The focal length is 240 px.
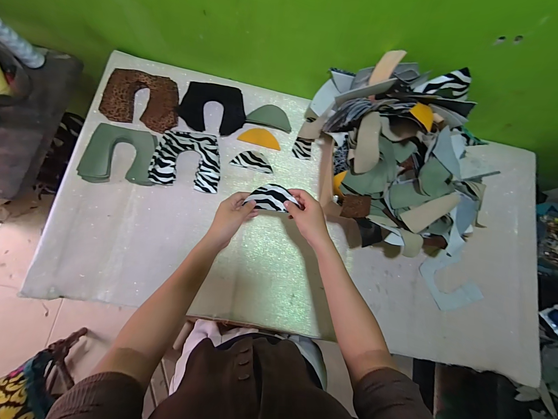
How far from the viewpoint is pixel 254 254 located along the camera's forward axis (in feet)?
1.870

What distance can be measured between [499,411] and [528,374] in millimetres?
206

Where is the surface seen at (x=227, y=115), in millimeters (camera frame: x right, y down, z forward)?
(-132, -238, 607)

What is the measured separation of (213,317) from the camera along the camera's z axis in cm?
52.6

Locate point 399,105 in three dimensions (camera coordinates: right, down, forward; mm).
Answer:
(232, -201, 463)

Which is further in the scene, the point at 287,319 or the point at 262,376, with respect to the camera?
the point at 287,319

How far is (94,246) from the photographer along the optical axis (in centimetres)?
53.7

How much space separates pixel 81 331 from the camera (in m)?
1.065

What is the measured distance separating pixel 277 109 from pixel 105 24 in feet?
1.436

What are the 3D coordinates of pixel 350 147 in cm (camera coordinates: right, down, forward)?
(15.5, -13.4, 52.0)

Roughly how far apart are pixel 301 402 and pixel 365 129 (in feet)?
1.474

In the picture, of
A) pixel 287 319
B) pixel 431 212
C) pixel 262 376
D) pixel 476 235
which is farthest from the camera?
pixel 476 235

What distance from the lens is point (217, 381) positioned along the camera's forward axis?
10.44 inches

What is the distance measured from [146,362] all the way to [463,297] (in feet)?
2.280

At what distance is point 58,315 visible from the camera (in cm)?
111.8

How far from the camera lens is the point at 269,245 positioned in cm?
58.1

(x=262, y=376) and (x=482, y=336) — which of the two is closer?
(x=262, y=376)

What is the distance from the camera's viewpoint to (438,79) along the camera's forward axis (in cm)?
49.6

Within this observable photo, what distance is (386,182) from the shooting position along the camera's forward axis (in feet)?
1.729

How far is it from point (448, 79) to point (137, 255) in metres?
0.772

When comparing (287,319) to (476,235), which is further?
(476,235)

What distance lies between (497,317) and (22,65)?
128.4cm

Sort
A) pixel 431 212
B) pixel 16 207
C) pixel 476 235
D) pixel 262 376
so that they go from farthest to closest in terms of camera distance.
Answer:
pixel 16 207, pixel 476 235, pixel 431 212, pixel 262 376
